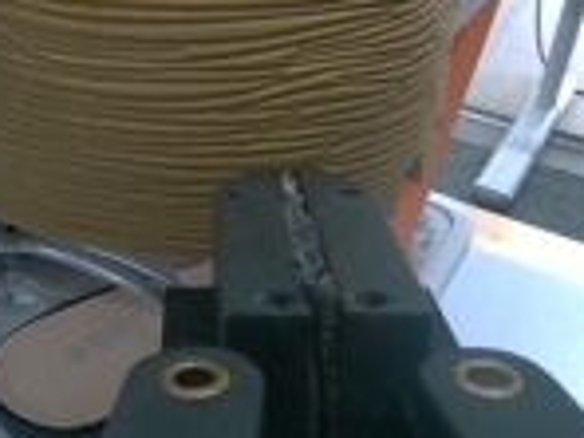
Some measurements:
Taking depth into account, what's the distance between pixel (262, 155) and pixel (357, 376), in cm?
5.2 centimetres

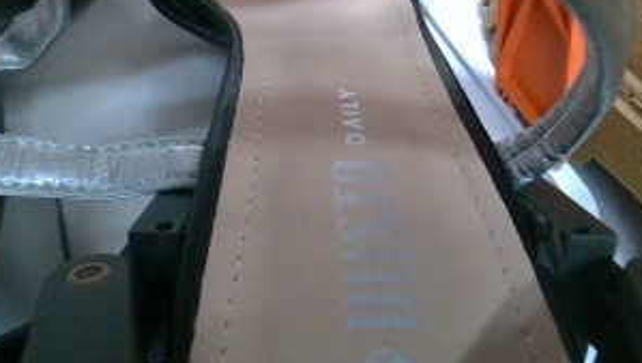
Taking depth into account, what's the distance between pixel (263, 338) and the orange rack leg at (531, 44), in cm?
13.4 centimetres

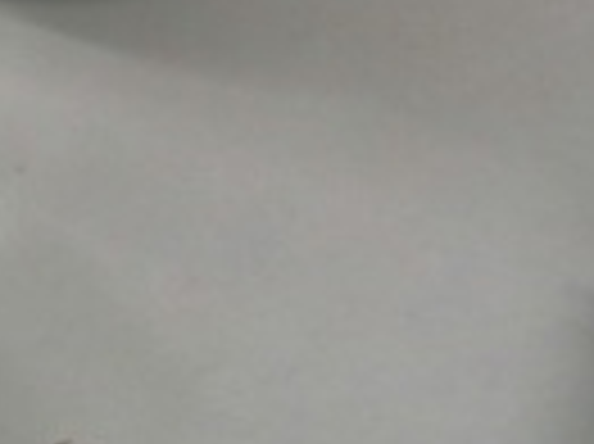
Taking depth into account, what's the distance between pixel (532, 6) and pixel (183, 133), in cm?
5.2 centimetres

